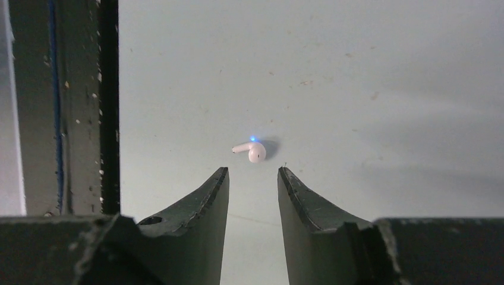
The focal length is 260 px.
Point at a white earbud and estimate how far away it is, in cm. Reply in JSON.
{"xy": [254, 146], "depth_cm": 23.1}
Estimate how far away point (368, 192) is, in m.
0.212
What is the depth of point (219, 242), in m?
0.103
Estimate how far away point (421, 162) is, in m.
0.198
